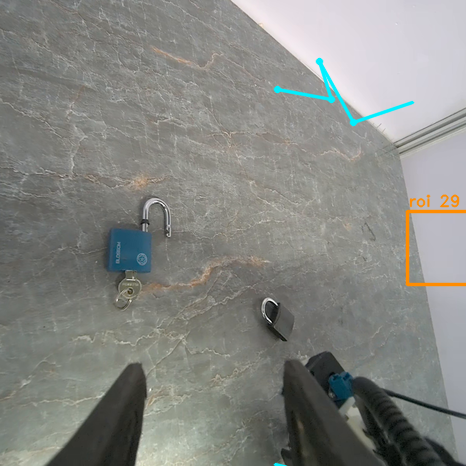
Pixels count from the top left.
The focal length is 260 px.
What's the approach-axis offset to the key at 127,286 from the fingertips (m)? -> 0.125m
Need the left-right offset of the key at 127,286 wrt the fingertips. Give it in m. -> left 0.069m
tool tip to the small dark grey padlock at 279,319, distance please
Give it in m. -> 0.238m
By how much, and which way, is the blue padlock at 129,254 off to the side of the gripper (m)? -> left 0.067m
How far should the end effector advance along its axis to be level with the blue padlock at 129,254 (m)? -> 0.135m
